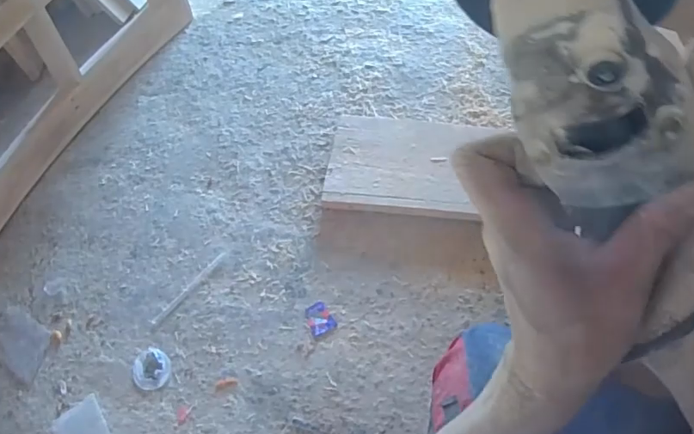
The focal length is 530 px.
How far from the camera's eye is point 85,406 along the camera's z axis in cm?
93.6

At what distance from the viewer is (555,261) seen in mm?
216

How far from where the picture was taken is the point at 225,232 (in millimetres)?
1081

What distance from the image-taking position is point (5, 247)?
1121 millimetres

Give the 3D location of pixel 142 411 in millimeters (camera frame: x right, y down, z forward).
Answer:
(-413, 350, 919)

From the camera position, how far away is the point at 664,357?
226 millimetres

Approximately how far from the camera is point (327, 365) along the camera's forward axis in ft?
3.036

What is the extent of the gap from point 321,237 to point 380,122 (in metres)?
0.289

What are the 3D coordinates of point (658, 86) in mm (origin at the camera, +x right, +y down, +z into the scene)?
(109, -52, 164)

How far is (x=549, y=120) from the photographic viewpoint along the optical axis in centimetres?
19.1

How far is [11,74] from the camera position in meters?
1.369

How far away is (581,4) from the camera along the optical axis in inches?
6.28

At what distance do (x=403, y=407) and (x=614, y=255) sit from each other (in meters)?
0.747

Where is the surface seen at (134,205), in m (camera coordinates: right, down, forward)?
(-0.493, -0.041, 1.151)
